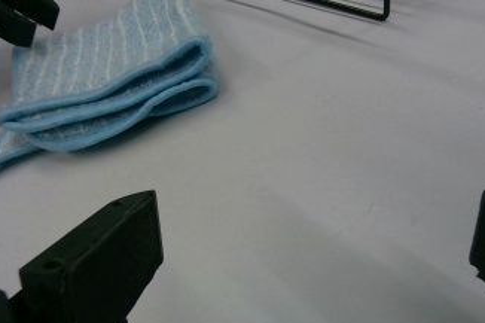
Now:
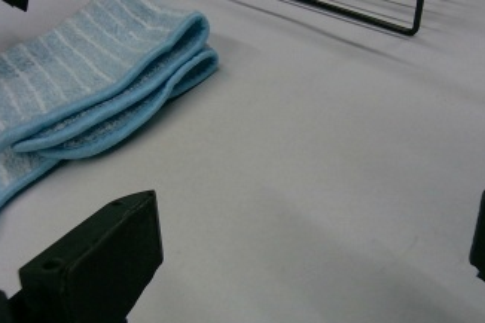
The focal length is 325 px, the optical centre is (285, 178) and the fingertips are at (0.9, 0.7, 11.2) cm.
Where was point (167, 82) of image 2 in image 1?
[146, 102]
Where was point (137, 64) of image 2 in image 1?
[123, 76]
